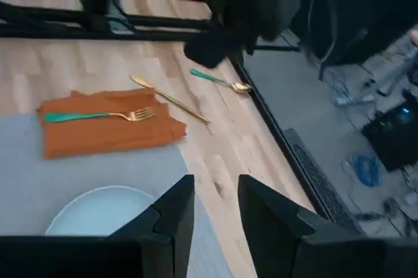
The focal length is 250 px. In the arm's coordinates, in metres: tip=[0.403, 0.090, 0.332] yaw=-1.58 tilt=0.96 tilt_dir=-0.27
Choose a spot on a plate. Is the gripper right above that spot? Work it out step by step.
Plate: pixel (101, 212)
Going straight down, the gripper lands at: (122, 262)
Error right in the picture ~ -0.044 m
Error up in the picture ~ 0.071 m
Picture right, in the arm's axes = (cos(yaw), sin(yaw)) = (cos(-1.58), sin(-1.58)) = (-0.009, -1.000)
Picture up, in the arm's axes = (-sin(yaw), cos(yaw)) = (1.000, -0.009)
Move = error right * picture right + error up * picture up = -0.044 * (-0.009, -1.000) + 0.071 * (1.000, -0.009) = (0.071, 0.043) m
Goal = tip + move = (0.403, 0.090) + (0.071, 0.043) = (0.474, 0.133) m
Length of the move = sqrt(0.071**2 + 0.043**2) = 0.083 m
Lined up (within 0.02 m)? 0.083 >= 0.02, so no
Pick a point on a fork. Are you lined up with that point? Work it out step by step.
Fork: pixel (98, 116)
Going straight down, the gripper lands at: (122, 262)
Error right in the picture ~ -0.081 m
Error up in the picture ~ 0.239 m
Picture right, in the arm's axes = (cos(yaw), sin(yaw)) = (cos(-1.58), sin(-1.58)) = (-0.009, -1.000)
Picture up, in the arm's axes = (-sin(yaw), cos(yaw)) = (1.000, -0.009)
Move = error right * picture right + error up * picture up = -0.081 * (-0.009, -1.000) + 0.239 * (1.000, -0.009) = (0.240, 0.079) m
Goal = tip + move = (0.403, 0.090) + (0.240, 0.079) = (0.643, 0.169) m
Length of the move = sqrt(0.240**2 + 0.079**2) = 0.253 m
Lined up (within 0.02 m)? 0.253 >= 0.02, so no
